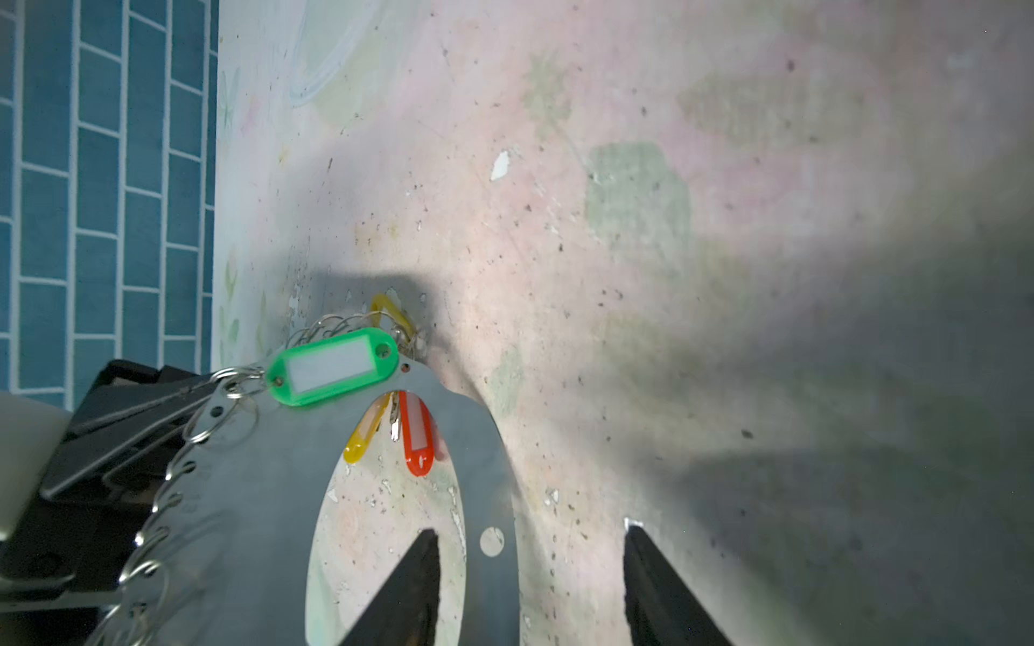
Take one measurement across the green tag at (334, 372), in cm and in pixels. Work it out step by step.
Physical span ≈ 2.2 cm
Edges: (325, 340), (340, 394)
Span in the image = √((340 - 325)² + (394 - 340)²) = 56 px
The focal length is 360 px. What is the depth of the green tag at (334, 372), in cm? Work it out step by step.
Distance = focal length · physical span / span in the image = 360 · 2.2 / 56 = 14.1 cm
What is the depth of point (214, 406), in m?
0.129
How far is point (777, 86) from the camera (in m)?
0.093
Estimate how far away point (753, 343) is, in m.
0.096
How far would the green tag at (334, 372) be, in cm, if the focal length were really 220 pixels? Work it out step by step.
Distance = focal length · physical span / span in the image = 220 · 2.2 / 56 = 8.6 cm
